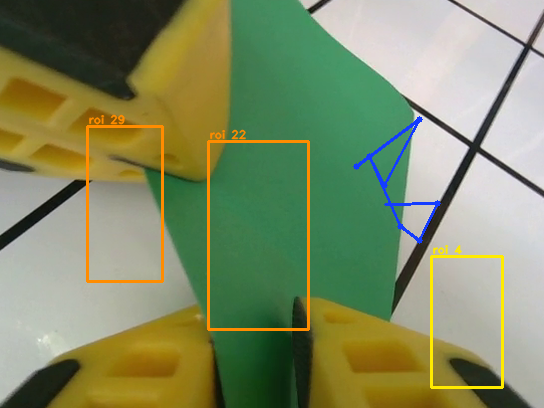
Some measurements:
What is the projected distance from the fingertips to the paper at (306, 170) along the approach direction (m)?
0.05 meters

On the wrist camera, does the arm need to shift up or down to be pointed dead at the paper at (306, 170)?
Up

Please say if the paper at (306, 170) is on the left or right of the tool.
Right

